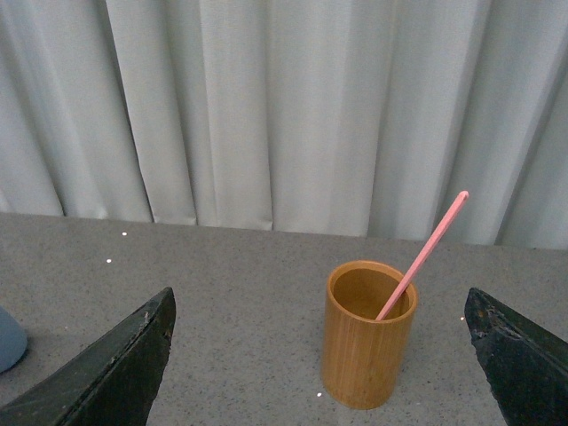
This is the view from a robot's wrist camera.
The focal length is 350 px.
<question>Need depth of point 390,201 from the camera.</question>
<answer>Roughly 627 mm.</answer>
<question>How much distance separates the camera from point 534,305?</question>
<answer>Roughly 482 mm.</answer>
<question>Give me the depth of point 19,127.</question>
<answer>Roughly 595 mm.</answer>
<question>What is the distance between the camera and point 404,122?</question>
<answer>Roughly 555 mm.</answer>
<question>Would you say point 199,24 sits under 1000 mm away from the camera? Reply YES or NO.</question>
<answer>YES.</answer>
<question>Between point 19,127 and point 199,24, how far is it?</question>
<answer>Roughly 371 mm.</answer>
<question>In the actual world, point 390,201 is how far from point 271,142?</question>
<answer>Roughly 236 mm.</answer>
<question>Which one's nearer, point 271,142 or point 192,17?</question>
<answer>Point 192,17.</answer>
